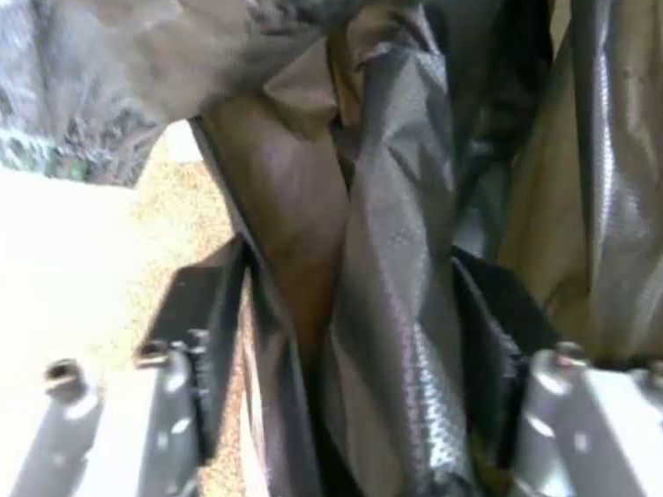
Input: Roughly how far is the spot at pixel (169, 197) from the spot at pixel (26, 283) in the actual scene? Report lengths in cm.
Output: 11.2 cm.
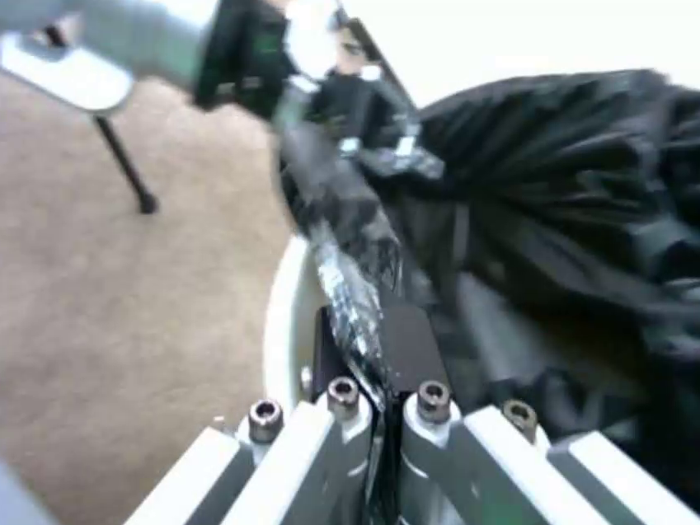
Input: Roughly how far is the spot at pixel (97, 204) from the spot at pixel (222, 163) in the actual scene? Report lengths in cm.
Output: 25.1 cm.
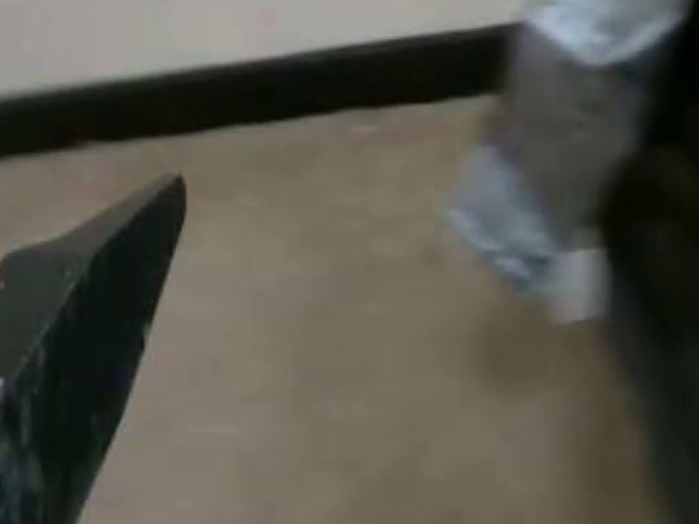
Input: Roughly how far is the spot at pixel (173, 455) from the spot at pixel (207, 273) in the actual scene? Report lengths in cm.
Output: 12.4 cm.
